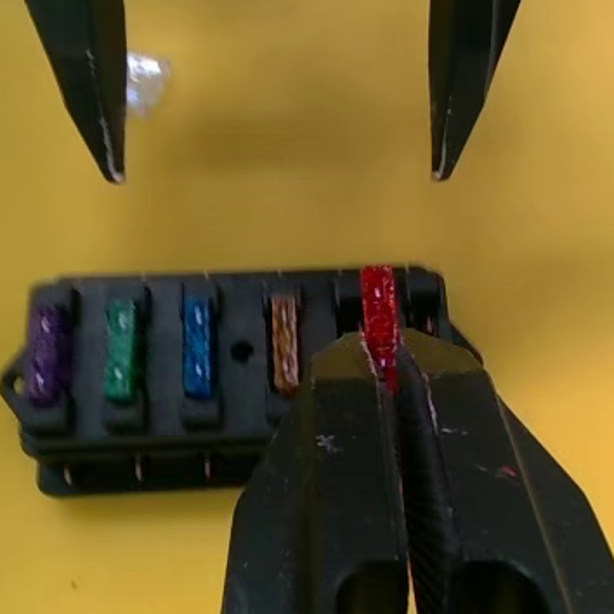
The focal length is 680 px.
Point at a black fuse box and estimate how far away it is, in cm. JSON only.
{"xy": [160, 439], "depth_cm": 14.3}
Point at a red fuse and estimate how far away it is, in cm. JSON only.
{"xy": [377, 280], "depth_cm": 10.2}
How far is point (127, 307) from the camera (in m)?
0.147
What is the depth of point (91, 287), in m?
0.152
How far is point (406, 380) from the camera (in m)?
0.080
